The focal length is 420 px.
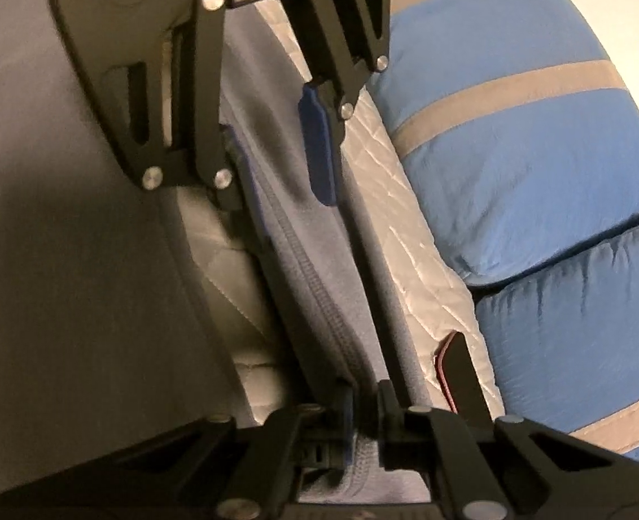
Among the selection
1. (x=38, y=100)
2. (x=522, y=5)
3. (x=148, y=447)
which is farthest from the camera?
(x=522, y=5)

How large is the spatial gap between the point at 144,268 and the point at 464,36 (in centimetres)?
49.1

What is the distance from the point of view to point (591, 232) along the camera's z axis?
397 millimetres

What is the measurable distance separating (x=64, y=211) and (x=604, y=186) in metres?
0.493

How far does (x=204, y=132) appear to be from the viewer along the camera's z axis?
127mm

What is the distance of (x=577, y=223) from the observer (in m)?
0.397

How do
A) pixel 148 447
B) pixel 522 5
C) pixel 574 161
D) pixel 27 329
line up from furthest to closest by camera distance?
pixel 522 5 → pixel 574 161 → pixel 27 329 → pixel 148 447

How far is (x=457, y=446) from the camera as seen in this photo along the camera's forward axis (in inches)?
3.02

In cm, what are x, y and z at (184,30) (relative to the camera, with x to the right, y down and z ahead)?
(-4.3, -7.0, 11.0)

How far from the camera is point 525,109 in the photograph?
1.381 ft

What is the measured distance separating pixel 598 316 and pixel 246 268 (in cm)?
34.2

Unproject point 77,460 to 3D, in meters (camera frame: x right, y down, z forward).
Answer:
(-0.077, 0.059, 0.103)

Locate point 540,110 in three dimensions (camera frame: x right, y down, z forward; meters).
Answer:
(0.251, -0.179, 0.416)

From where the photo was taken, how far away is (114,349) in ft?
0.436

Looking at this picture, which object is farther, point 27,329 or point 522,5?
point 522,5

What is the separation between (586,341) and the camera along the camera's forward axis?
0.345m

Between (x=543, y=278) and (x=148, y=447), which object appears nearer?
(x=148, y=447)

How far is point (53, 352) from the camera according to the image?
115mm

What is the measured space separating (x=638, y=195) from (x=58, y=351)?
1.796 feet

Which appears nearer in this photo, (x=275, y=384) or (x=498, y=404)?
(x=275, y=384)

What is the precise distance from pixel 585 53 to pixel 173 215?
0.528 meters

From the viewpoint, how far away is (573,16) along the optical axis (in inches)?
16.89
